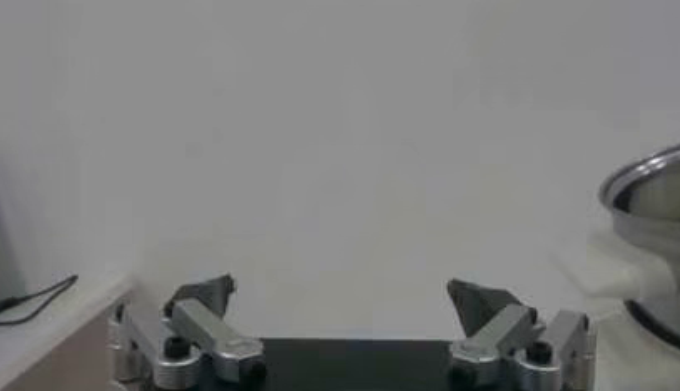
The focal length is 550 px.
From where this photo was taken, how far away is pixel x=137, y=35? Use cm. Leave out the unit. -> 68.1
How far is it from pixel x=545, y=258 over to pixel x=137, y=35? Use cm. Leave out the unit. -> 57.8
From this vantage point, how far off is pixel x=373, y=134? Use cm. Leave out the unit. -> 67.3
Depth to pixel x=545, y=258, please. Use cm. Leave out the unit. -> 67.8
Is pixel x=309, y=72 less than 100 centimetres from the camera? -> yes
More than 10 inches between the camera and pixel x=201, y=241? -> yes
